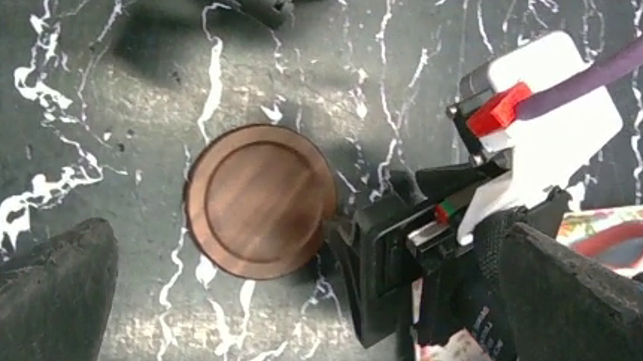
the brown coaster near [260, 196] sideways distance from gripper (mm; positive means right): -30
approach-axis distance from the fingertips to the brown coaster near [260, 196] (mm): 139
